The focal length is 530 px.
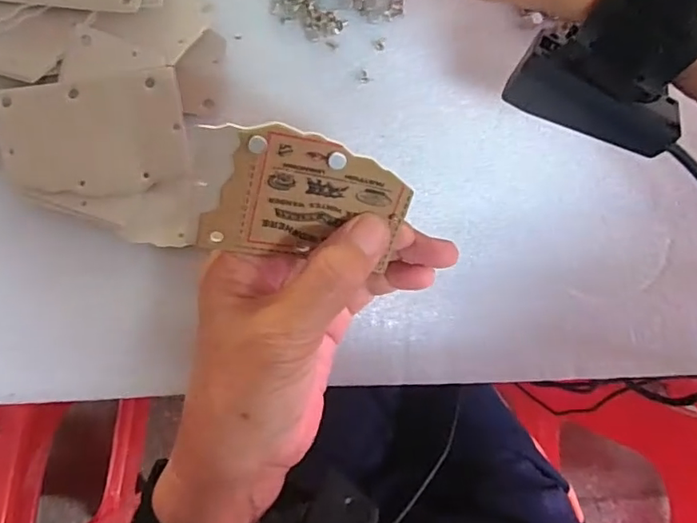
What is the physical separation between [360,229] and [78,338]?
146mm

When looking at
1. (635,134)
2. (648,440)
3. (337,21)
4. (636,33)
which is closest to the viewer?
(636,33)

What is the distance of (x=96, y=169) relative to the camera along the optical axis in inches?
9.52

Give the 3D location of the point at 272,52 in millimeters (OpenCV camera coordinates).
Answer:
(-40, -110, 271)

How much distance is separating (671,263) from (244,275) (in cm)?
22.9

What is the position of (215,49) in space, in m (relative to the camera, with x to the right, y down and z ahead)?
(-0.069, -0.109, 0.263)

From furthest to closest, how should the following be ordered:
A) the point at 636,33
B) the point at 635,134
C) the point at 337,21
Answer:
the point at 337,21
the point at 635,134
the point at 636,33

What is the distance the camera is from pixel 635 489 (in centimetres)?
110.4

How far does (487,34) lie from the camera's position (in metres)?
0.291

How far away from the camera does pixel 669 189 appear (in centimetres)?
29.9

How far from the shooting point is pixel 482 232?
0.928 ft

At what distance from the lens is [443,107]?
0.933ft

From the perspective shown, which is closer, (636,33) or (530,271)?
(636,33)

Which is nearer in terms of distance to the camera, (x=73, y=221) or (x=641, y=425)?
(x=73, y=221)

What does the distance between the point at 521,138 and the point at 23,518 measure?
57.9 cm

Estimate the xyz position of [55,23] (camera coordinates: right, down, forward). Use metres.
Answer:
(-0.141, -0.114, 0.239)

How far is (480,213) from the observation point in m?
0.283

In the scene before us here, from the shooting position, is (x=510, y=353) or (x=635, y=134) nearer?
(x=635, y=134)

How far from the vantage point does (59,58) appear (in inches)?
9.38

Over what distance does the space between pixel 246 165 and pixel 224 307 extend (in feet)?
0.187

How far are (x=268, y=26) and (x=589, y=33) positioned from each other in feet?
0.511

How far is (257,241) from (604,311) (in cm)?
18.9

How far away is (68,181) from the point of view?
9.44 inches
